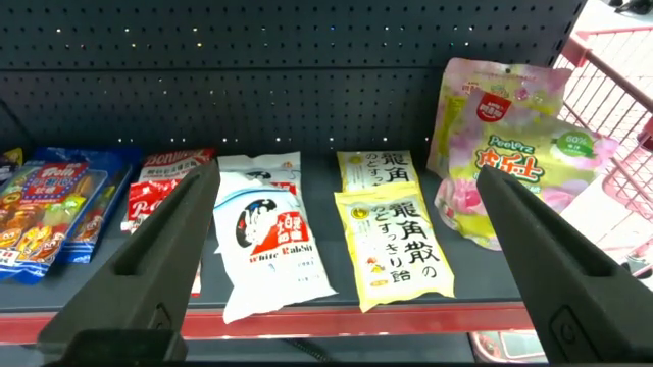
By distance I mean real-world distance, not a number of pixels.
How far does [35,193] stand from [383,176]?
43.9cm

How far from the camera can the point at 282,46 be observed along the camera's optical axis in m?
0.399

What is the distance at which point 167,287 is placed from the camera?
0.084 m

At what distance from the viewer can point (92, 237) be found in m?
0.393

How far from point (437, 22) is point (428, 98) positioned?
96 mm

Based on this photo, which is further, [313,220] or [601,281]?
[313,220]

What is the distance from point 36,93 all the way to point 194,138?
19.8 cm

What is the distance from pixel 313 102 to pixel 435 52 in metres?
0.162

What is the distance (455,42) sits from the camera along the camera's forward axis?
1.297 feet

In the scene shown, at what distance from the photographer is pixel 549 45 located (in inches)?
15.67

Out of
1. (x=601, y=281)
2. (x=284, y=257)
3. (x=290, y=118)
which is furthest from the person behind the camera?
(x=290, y=118)

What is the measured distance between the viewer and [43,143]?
1.608 ft

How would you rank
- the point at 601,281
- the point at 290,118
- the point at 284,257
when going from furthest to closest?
the point at 290,118, the point at 284,257, the point at 601,281

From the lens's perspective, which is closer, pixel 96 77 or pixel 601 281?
pixel 601 281

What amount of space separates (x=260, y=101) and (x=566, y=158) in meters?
0.350

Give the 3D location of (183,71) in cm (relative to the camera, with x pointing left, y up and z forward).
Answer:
(17.2, 14.4, 41.7)

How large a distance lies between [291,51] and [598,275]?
1.261ft

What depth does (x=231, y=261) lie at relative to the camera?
35.8 centimetres

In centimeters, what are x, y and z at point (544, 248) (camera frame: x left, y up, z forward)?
(-6.0, -1.6, 8.9)

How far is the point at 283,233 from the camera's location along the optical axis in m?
0.356

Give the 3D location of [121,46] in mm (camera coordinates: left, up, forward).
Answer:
(235, 167, 395)

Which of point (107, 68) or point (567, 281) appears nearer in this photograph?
point (567, 281)

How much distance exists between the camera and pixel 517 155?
33.0 cm
